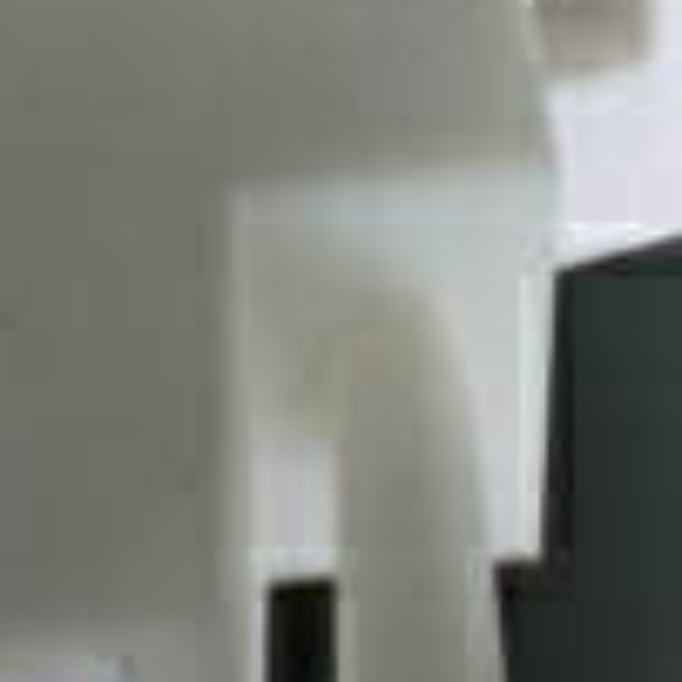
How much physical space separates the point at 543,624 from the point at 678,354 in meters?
0.05

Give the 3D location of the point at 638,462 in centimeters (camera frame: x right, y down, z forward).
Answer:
(6.7, 1.5, 23.7)

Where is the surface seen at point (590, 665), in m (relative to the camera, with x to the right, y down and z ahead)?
(0.060, 0.044, 0.253)

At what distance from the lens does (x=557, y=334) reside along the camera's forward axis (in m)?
0.23

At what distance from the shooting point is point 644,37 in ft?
0.58

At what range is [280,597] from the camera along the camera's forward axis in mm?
238

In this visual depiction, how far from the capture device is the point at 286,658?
0.791 ft

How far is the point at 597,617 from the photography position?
24.9 centimetres

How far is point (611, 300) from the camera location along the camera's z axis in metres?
0.23

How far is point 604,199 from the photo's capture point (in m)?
0.18

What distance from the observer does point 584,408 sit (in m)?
0.23

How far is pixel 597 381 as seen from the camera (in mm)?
230

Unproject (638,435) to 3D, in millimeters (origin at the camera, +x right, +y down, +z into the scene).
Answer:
(66, 12, 236)
